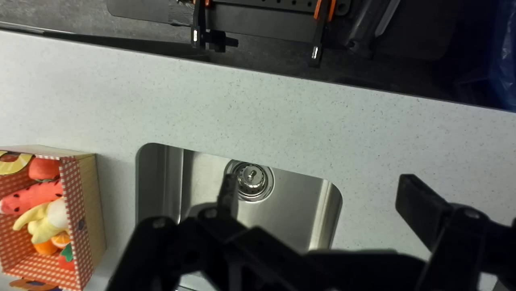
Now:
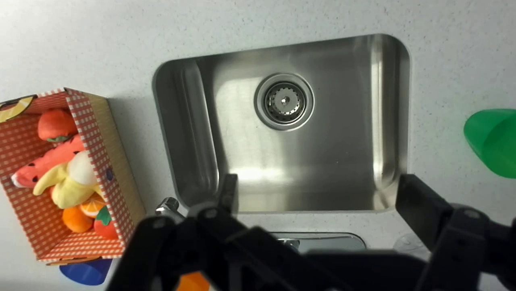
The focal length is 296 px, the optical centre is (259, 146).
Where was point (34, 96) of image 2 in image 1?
[33, 156]
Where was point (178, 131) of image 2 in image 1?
[151, 187]
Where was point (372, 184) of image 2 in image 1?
hidden
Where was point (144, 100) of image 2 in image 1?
[127, 165]
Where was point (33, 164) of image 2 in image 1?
[18, 195]
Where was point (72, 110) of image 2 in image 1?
[62, 177]
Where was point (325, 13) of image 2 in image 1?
[286, 151]
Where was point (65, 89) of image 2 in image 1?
[60, 157]
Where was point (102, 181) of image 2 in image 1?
[73, 233]
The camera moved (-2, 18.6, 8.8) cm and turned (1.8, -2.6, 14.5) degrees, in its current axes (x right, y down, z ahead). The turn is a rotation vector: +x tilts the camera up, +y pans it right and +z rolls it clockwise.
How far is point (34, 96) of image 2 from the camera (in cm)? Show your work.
Match in image 1: (33, 156)
Lens distortion: small
Corrected for the turn = (33, 156) rotated by (-1.8, 2.6, -14.5) degrees = (63, 218)
Shift in y = 218 - 96 = 122 px
Pixels from centre = 218 - 146 = 72 px
Depth = (focal length · move down - pixels from centre · move ahead) / shift = (296 · 18.6 - 72 · 8.8) / 122 = (5505.6 - 633.6) / 122 = 4872 / 122 = 39.9 cm
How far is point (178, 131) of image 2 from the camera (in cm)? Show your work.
Match in image 1: (151, 187)
Lens distortion: small
Corrected for the turn = (151, 187) rotated by (-1.8, 2.6, -14.5) degrees = (180, 220)
Shift in y = 220 - 131 = 89 px
Pixels from centre = 220 - 146 = 74 px
Depth = (focal length · move down - pixels from centre · move ahead) / shift = (296 · 18.6 - 74 · 8.8) / 89 = (5505.6 - 651.2) / 89 = 4854.4 / 89 = 54.5 cm
